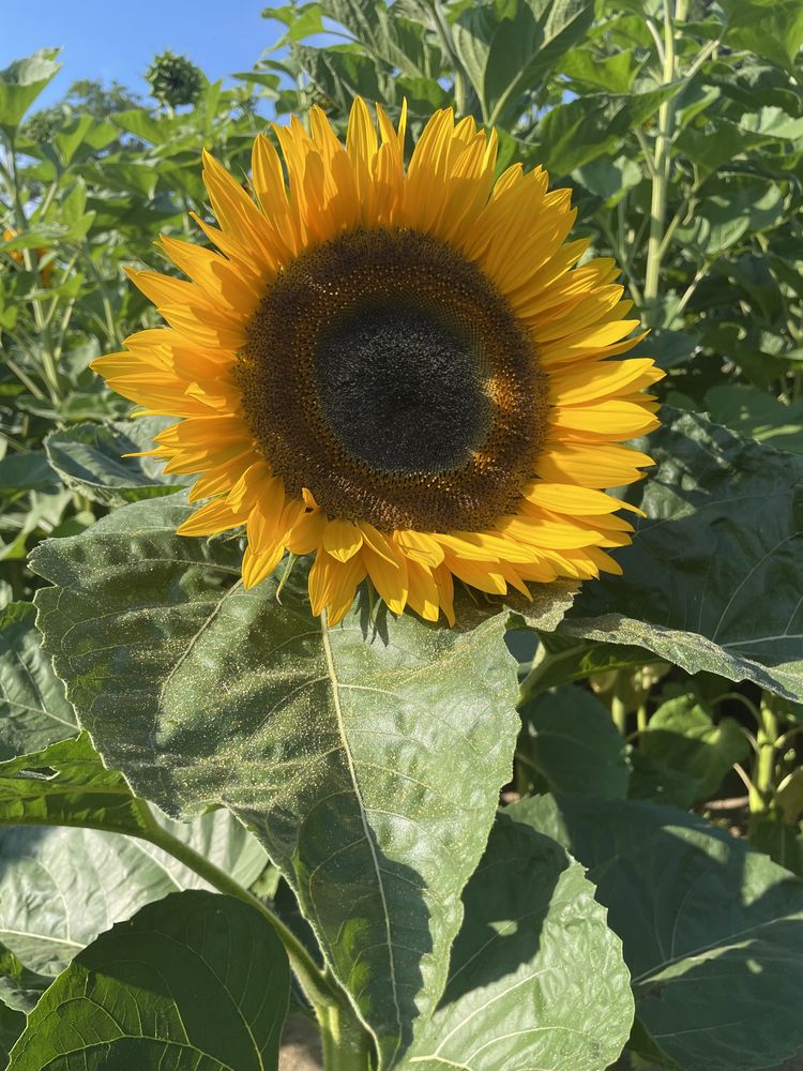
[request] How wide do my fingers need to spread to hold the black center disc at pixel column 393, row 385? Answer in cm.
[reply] about 11 centimeters
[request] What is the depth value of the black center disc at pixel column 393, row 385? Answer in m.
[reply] about 0.47 meters
